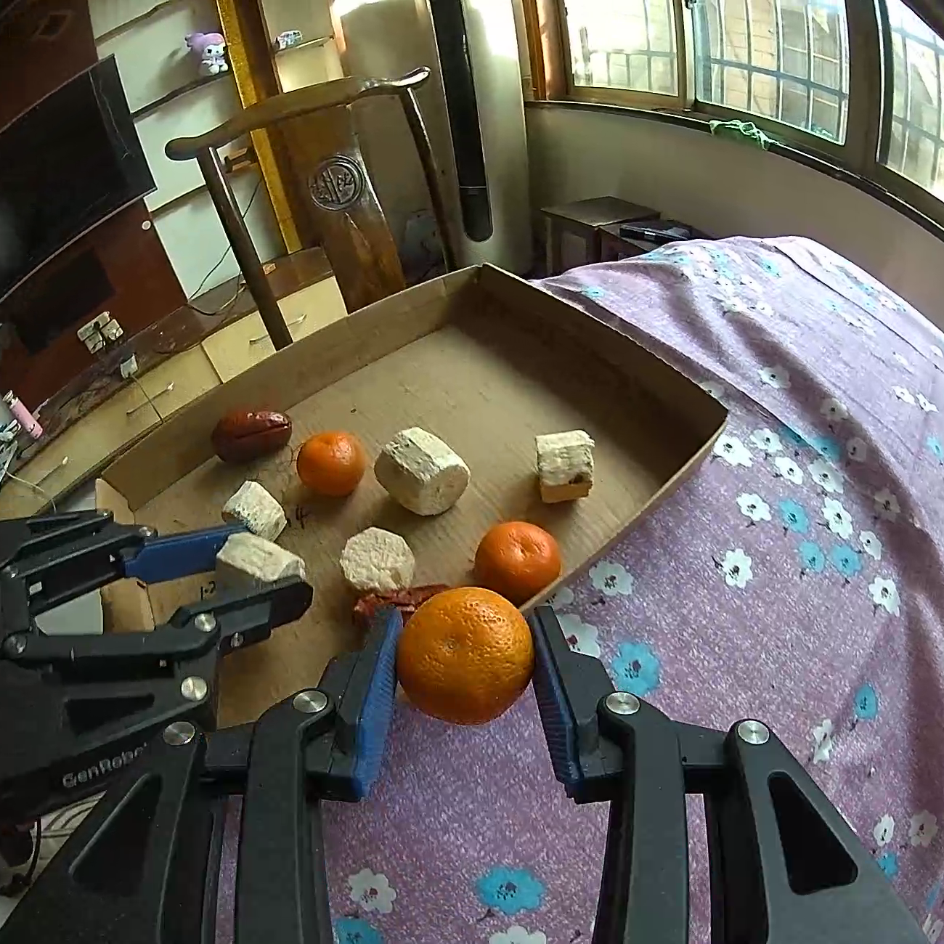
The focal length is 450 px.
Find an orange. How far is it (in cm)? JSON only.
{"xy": [465, 660], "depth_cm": 9.9}
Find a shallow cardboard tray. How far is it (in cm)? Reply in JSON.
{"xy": [476, 359], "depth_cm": 28.0}
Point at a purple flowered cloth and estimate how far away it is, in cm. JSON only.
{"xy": [828, 584], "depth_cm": 16.9}
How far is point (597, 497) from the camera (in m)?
0.213
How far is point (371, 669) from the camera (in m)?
0.093
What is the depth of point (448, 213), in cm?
71.2
